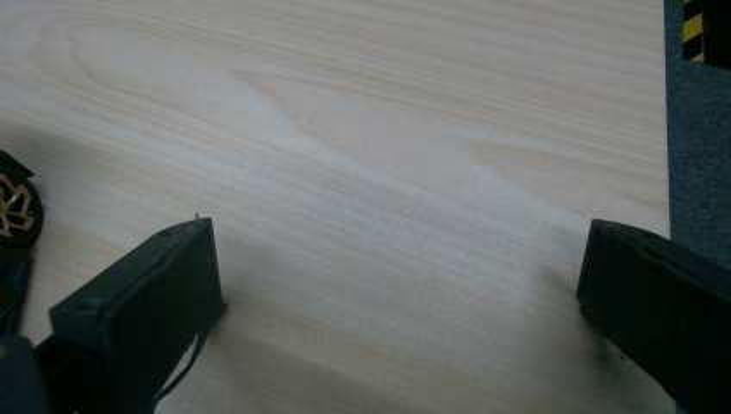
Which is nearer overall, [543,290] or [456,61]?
[543,290]

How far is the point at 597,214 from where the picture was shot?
10.7 centimetres

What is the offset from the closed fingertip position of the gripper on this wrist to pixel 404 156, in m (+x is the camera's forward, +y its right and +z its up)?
(0.004, 0.003, 0.022)

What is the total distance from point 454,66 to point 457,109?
2.0 centimetres

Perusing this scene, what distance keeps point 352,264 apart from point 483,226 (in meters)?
0.038

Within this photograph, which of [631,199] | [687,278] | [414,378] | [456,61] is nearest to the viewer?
[687,278]

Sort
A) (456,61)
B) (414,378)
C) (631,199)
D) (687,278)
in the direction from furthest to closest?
(456,61) > (631,199) > (414,378) > (687,278)

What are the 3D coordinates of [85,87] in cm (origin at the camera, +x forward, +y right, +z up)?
(13.0, -9.8, 4.2)

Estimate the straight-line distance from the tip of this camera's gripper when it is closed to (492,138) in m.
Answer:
0.043

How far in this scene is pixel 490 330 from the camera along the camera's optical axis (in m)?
0.093

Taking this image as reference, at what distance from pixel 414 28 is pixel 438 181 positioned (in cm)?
6.8

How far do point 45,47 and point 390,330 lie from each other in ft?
0.532

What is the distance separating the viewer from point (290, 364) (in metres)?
0.089

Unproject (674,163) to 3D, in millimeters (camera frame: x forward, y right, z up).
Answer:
(840, 701, 99)

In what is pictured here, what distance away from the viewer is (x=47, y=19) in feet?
0.482

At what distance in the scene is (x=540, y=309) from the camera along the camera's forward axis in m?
0.095

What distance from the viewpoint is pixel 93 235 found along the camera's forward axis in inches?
4.13

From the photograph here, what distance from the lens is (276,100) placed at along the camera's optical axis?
127 millimetres

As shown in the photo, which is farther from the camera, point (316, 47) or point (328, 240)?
point (316, 47)

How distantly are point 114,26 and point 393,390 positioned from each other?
0.164 meters

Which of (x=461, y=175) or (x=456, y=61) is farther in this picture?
(x=456, y=61)

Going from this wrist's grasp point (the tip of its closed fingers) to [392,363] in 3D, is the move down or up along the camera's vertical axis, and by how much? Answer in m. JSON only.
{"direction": "down", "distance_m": 0.031}

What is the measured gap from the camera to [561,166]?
114 millimetres

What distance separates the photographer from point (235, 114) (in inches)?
4.90

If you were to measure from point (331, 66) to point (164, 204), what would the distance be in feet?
0.238

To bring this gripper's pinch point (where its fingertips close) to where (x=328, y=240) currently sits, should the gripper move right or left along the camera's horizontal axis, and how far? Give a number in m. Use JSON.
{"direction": "left", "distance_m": 0.019}

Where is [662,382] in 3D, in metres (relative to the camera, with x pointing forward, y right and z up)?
(0.065, 0.052, -0.031)
